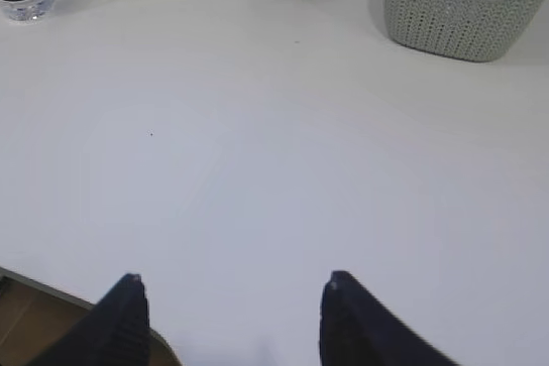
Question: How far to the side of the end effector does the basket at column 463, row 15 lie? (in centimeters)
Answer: right 22.5

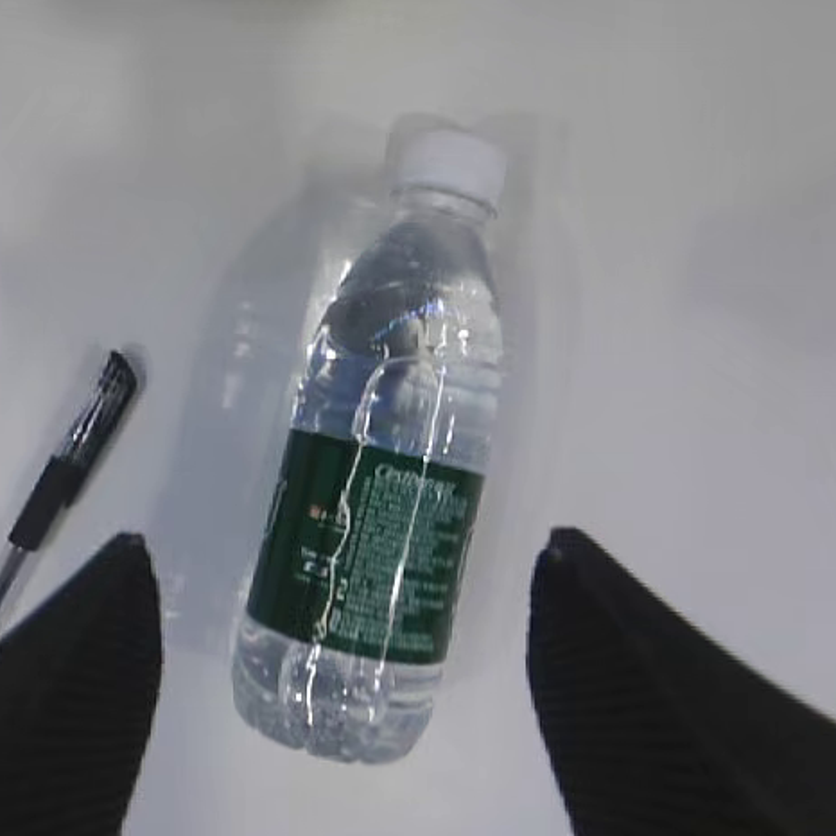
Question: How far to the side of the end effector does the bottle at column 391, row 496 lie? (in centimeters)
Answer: right 1.5

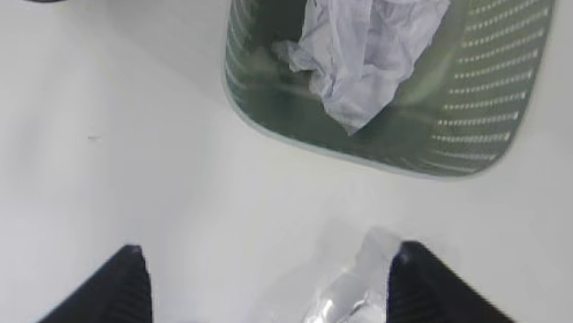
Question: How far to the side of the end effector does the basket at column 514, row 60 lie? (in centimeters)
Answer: right 13.3

